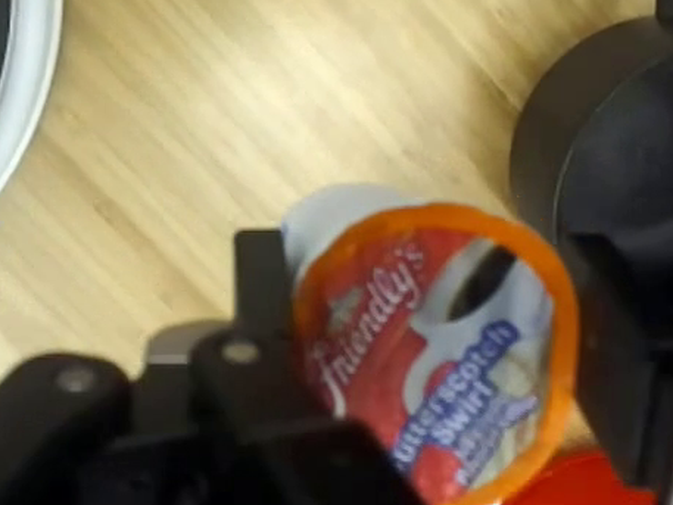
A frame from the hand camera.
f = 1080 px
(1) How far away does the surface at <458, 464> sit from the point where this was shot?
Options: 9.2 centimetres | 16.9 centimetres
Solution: 16.9 centimetres
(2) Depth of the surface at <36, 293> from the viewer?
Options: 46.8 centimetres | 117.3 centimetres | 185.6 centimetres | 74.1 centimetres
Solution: 46.8 centimetres
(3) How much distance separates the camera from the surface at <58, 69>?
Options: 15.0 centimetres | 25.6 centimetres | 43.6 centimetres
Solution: 43.6 centimetres
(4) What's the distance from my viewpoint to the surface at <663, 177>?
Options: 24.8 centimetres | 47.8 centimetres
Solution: 47.8 centimetres
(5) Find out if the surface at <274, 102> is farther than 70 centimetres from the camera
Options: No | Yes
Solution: No
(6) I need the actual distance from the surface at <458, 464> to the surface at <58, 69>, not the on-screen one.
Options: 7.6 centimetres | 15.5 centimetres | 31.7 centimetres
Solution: 31.7 centimetres
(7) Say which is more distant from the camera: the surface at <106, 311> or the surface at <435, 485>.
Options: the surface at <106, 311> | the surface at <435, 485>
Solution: the surface at <106, 311>
